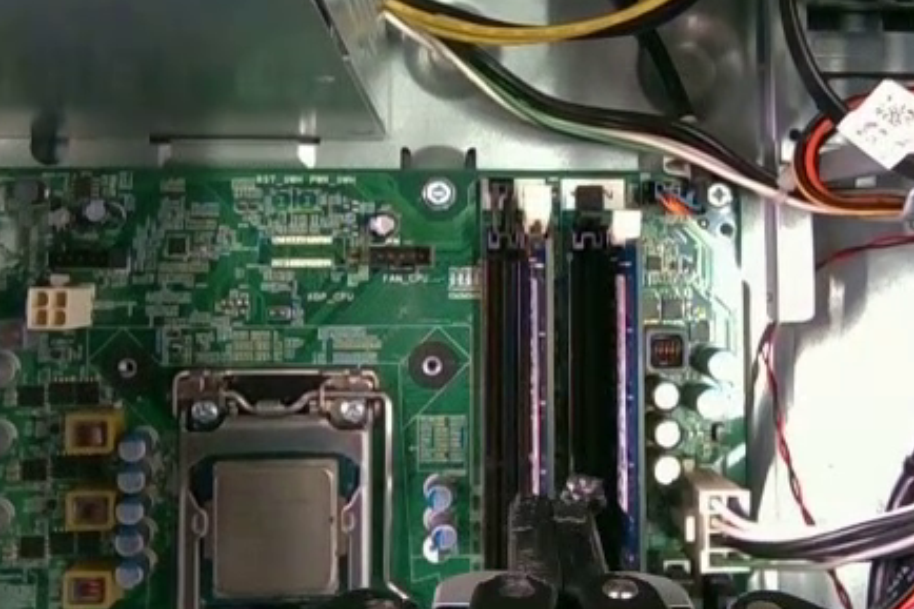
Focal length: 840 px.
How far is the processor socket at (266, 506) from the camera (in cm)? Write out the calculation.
Physical size ~ 5.0 cm
Opposite edges: (179, 508), (388, 504)
Size in pixels = sqrt((388 - 179)**2 + (508 - 504)**2) = 209 px
Distance from the camera = focal length * physical size / size in pixels = 840 * 5.0 / 209 = 20.1 cm
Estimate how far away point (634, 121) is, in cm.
21.6
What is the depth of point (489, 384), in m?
0.208
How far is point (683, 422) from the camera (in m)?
0.208
